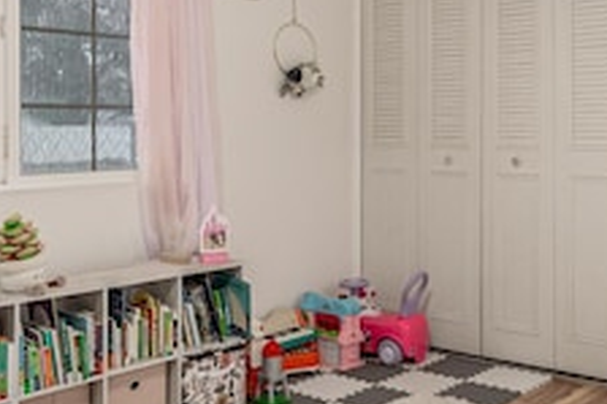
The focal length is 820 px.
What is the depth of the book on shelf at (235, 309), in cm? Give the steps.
Edge pixels: (235, 273), (239, 337)
Physical size ~ 25.8 cm
Apparent size = sqrt((239 - 235)**2 + (337 - 273)**2) = 64 px
Depth = focal length * physical size / apparent size = 820 * 25.8 / 64 = 330.6 cm
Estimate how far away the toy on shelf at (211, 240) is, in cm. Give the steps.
Edge pixels: (213, 210), (213, 263)
Physical size ~ 21.1 cm
Apparent size = 263 - 210 = 53 px
Depth = focal length * physical size / apparent size = 820 * 21.1 / 53 = 326.5 cm
